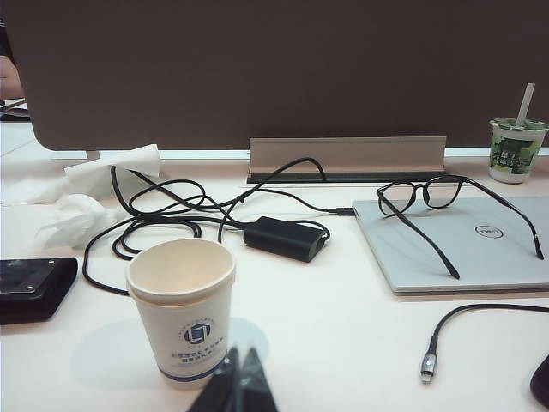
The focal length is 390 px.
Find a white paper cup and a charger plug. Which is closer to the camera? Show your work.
White paper cup: pixel (180, 281), depth: about 30.9 cm
Charger plug: pixel (290, 239), depth: about 45.6 cm
Compare the depths: 30.9 < 45.6
Answer: white paper cup
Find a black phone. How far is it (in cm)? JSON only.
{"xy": [35, 285], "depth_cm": 36.9}
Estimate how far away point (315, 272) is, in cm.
43.2
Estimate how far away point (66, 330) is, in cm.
35.1
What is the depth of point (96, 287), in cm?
41.0
